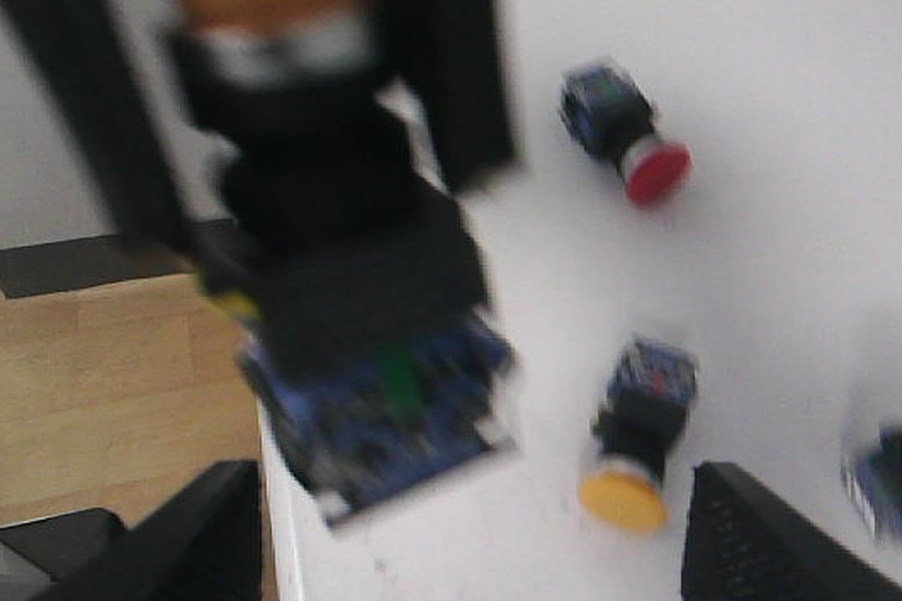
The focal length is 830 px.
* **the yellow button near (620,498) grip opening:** 3.9 centimetres
